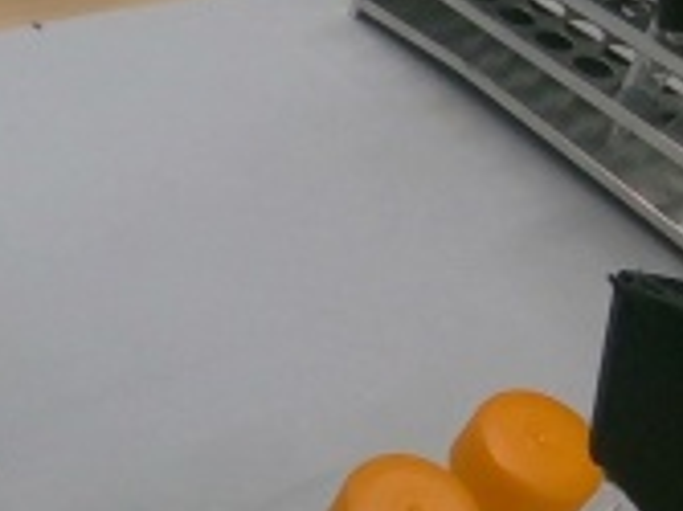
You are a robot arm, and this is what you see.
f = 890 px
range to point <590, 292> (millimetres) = 372
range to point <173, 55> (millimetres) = 426
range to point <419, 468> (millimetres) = 130
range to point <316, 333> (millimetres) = 315
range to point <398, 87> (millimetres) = 454
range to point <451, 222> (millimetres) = 382
